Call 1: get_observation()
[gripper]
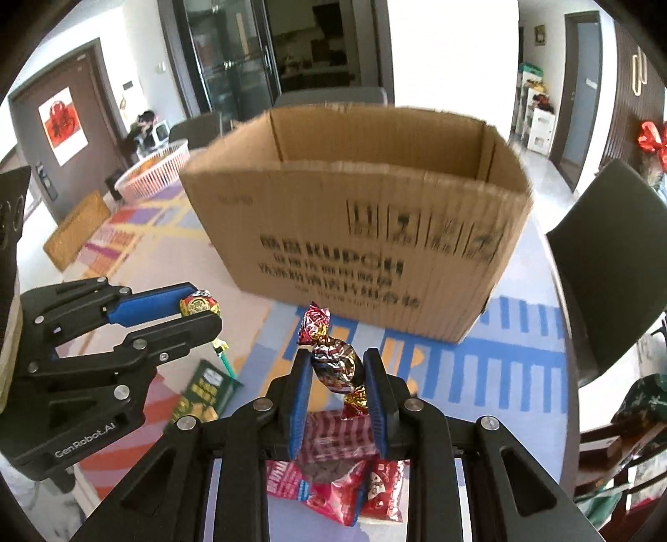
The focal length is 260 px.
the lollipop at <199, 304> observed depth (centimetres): 13
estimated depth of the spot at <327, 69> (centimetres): 242
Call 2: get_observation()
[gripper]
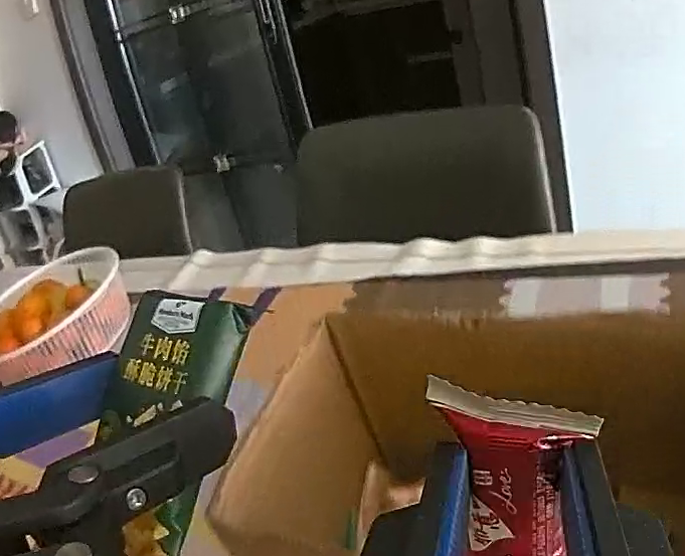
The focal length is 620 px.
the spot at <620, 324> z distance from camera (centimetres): 28
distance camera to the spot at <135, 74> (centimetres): 199
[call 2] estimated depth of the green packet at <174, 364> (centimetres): 17
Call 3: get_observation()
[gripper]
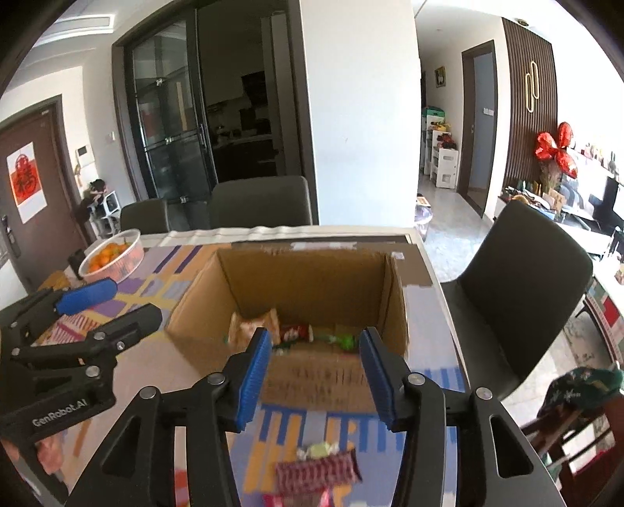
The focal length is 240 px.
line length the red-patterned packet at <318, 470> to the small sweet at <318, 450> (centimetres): 3
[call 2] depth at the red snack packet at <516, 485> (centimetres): 11
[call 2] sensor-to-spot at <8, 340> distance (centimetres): 71
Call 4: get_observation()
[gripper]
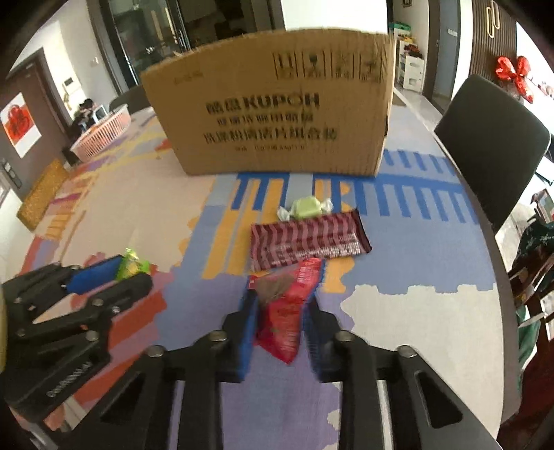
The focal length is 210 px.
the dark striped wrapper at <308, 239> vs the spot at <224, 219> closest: dark striped wrapper at <308, 239>
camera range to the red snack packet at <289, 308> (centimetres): 11
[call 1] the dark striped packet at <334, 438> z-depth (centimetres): 16
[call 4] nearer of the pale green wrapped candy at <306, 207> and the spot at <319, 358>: spot at <319, 358>
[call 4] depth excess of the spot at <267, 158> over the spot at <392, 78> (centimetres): 10
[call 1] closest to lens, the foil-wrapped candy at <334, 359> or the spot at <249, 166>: foil-wrapped candy at <334, 359>
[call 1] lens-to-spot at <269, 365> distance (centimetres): 22
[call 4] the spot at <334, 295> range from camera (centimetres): 15
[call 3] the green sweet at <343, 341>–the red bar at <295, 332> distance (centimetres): 7
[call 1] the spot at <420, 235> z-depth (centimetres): 13
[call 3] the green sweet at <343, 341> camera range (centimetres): 34
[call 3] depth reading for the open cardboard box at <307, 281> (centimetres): 32
